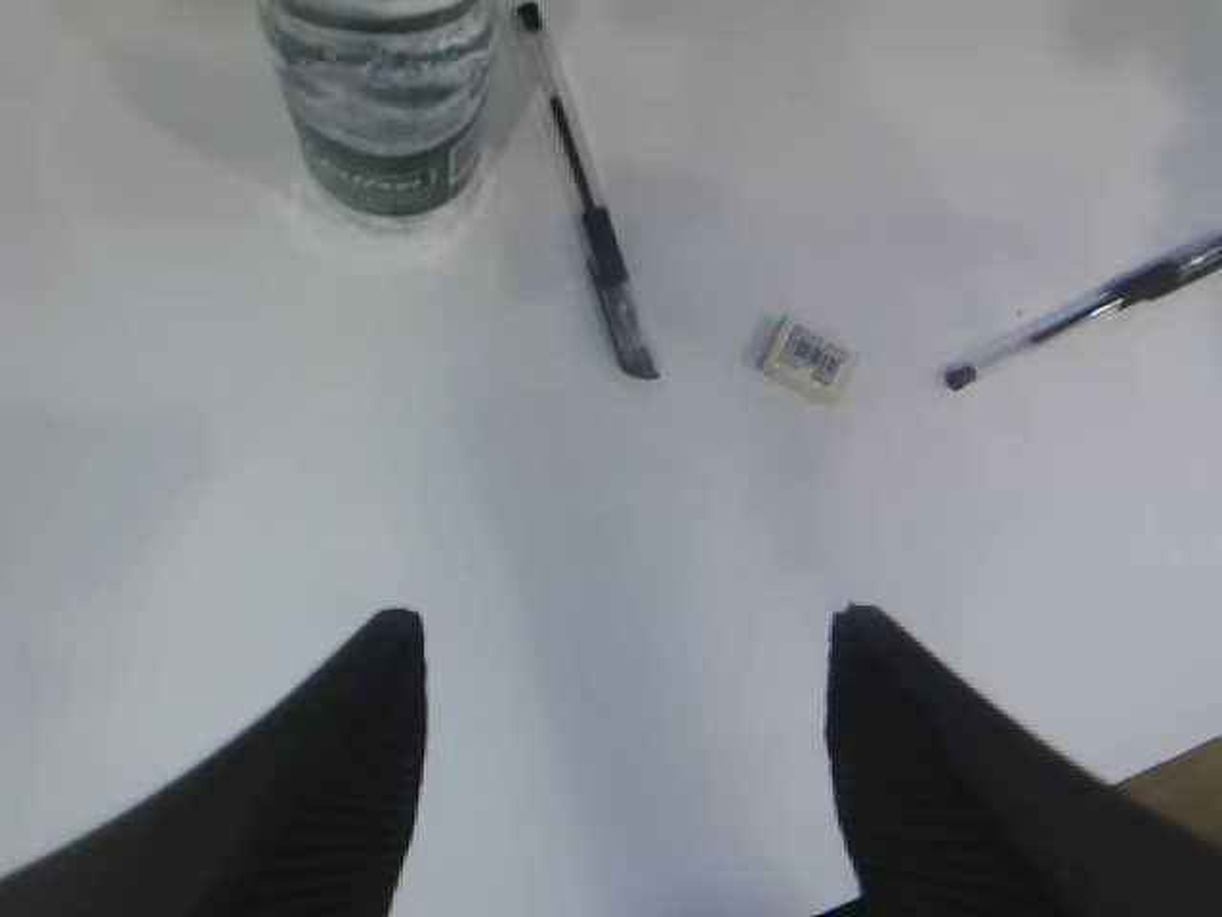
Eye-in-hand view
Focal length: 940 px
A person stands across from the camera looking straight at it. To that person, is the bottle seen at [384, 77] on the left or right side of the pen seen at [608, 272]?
Right.
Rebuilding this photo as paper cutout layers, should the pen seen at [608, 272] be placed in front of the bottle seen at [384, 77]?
No.
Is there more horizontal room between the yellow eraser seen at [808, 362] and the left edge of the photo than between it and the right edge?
Yes.
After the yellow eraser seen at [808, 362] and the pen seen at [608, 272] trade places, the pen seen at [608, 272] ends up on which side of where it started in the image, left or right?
Right.
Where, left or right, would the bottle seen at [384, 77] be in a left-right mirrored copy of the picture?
Right.
